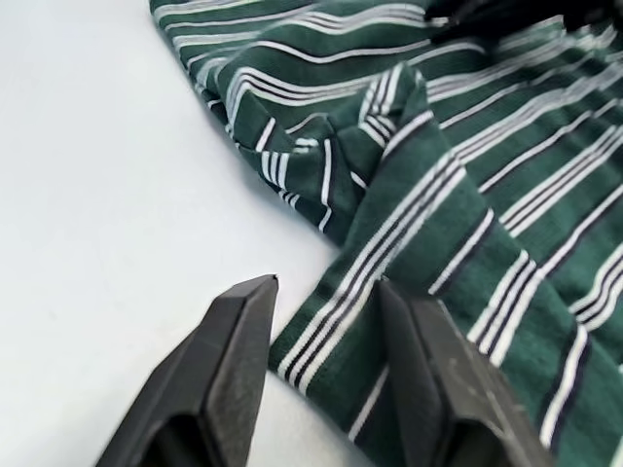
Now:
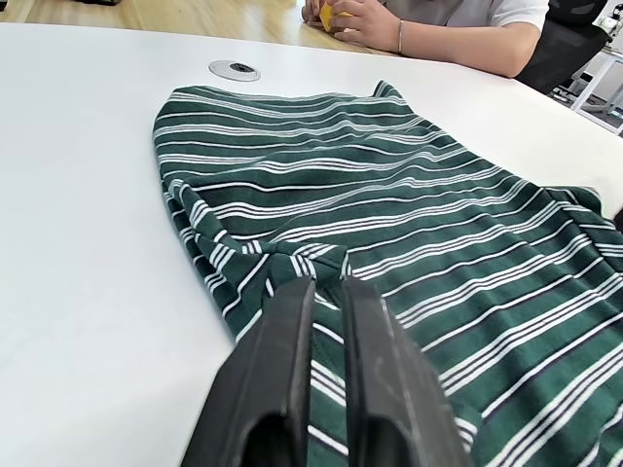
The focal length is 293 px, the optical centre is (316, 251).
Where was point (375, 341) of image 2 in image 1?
on the gripper
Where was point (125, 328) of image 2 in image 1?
hidden
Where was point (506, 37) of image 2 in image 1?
out of view
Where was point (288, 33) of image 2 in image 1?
out of view
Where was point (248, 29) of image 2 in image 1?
out of view
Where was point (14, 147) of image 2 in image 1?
out of view
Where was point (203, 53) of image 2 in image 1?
out of view
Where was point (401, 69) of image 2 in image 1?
out of view
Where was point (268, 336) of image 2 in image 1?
on the gripper
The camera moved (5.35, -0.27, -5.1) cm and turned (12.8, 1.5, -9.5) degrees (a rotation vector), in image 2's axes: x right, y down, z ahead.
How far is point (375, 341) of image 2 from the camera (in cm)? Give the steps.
In image 1: it moves with the camera, so can't triangulate
Depth ~ 6.5 cm
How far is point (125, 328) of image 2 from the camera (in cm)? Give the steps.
In image 1: hidden, so can't triangulate
Depth ~ 14.1 cm
